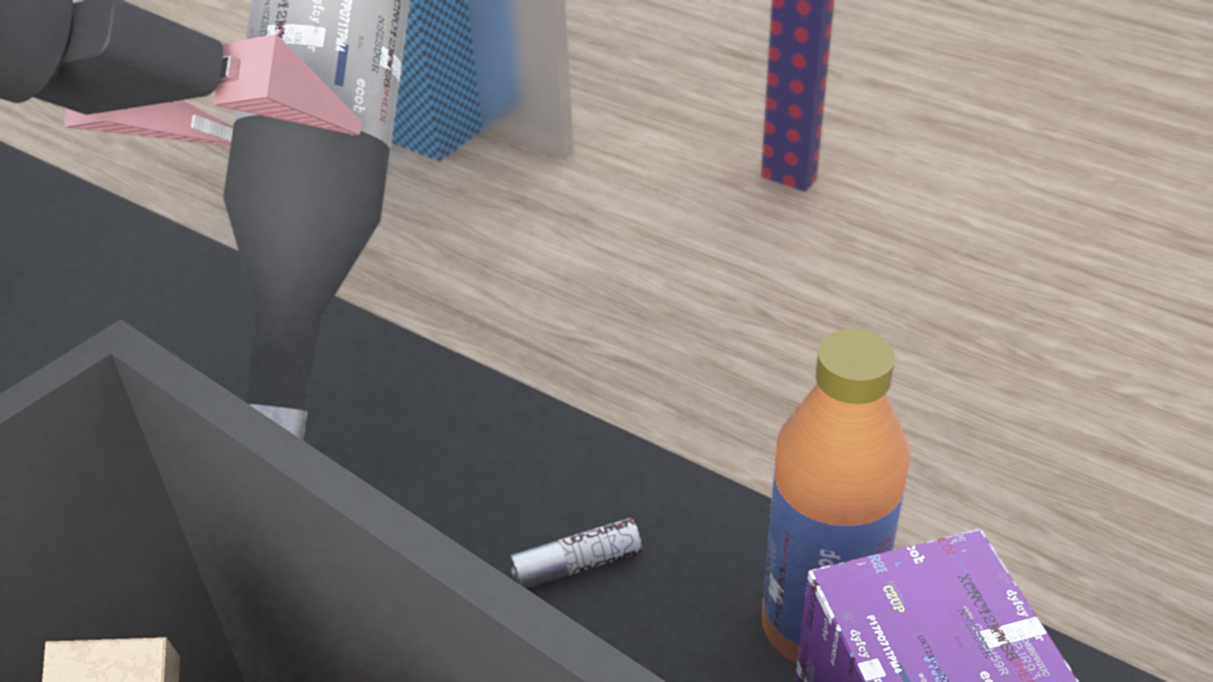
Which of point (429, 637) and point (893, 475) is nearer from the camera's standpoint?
point (429, 637)

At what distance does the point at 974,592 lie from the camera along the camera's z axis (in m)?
0.412

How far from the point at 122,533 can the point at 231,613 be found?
0.225ft

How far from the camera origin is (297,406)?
0.589m

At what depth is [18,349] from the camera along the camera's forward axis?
77.3 cm

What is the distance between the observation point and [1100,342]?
195.4 cm

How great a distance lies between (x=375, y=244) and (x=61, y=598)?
177.4 cm

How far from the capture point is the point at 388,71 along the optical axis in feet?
1.972

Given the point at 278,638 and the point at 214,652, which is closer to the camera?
the point at 278,638

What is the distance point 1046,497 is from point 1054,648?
1.412 m

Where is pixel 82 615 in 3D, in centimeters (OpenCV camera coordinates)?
(-20.2, 10.6, 47.6)

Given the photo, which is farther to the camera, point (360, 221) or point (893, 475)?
point (360, 221)

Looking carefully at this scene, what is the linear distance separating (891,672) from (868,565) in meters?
0.042

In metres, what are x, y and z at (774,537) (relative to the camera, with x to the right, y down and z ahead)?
(0.075, 0.088, 0.550)

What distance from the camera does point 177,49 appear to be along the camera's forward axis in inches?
19.29

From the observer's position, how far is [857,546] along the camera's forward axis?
52.3 centimetres

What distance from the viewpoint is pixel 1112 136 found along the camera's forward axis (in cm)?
238.7
